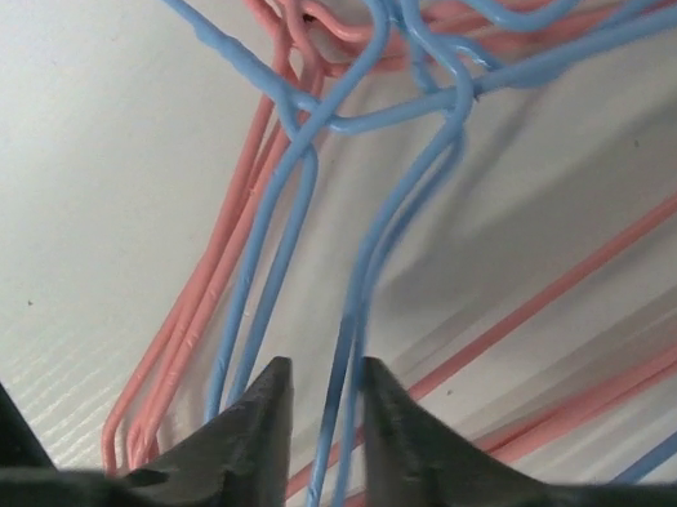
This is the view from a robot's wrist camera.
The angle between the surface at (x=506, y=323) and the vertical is 90 deg.
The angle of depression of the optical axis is 74 deg.
